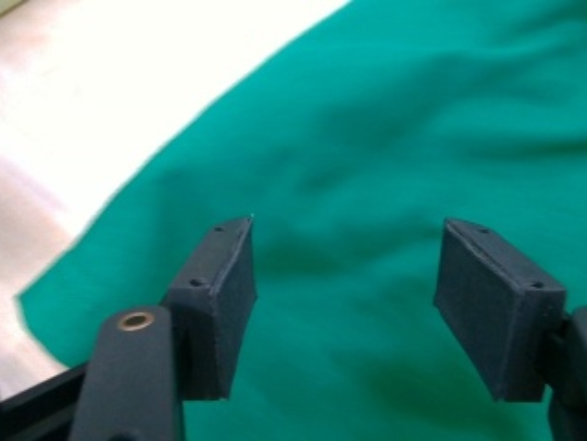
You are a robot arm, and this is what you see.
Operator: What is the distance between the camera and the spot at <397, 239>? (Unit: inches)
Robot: 5.1 inches
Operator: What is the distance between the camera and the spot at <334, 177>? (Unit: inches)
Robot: 5.5 inches
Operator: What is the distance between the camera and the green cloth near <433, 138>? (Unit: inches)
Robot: 6.0 inches
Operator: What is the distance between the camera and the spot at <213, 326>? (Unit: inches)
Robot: 2.6 inches
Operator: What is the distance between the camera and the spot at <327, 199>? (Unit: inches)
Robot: 5.4 inches
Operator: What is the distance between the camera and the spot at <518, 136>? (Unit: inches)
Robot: 5.9 inches
